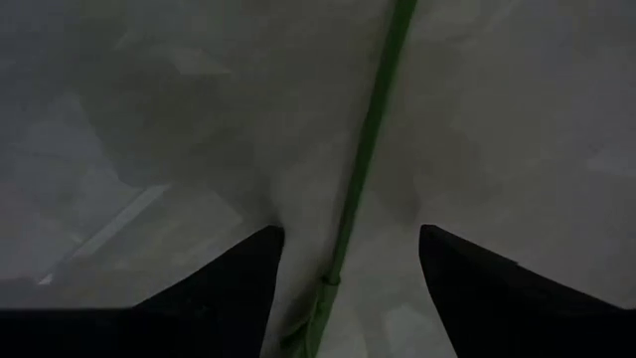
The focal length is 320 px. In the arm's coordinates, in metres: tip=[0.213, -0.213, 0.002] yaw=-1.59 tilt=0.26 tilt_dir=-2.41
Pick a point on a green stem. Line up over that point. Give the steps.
Green stem: pixel (363, 170)
Spot straight below the gripper: (343, 221)
Gap right in the image ≈ 0.007 m
Gap up in the image ≈ 0.021 m
Image right, in the arm's axes = (cos(yaw), sin(yaw)) = (cos(-1.59), sin(-1.59)) = (-0.019, -1.000)
Image up, in the arm's axes = (-sin(yaw), cos(yaw)) = (1.000, -0.019)
Move = gap right * image right + gap up * image up = 0.007 * (-0.019, -1.000) + 0.021 * (1.000, -0.019) = (0.021, -0.007) m
Target = tip + move = (0.213, -0.213) + (0.021, -0.007) = (0.234, -0.220) m
Length of the move = sqrt(0.021^2 + (-0.007)^2) = 0.022 m
Lined up already (within 0.02 m)? 0.022 >= 0.02, so no
